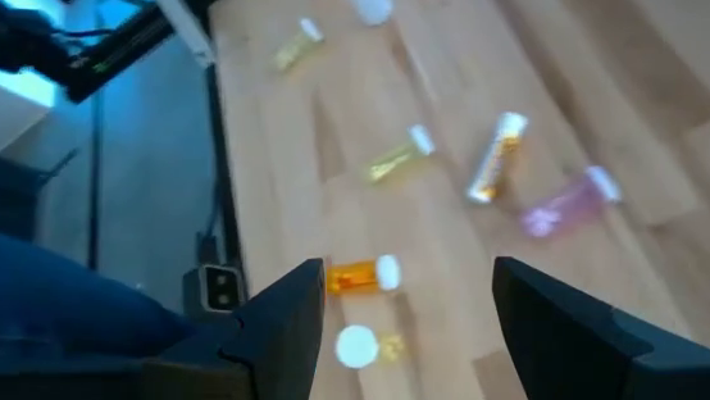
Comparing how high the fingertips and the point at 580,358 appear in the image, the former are higher.
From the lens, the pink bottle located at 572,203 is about 29.5 cm away.
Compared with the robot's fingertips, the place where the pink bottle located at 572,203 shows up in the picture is higher.
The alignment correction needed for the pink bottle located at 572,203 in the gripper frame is 12.9 cm to the right and 4.8 cm down.
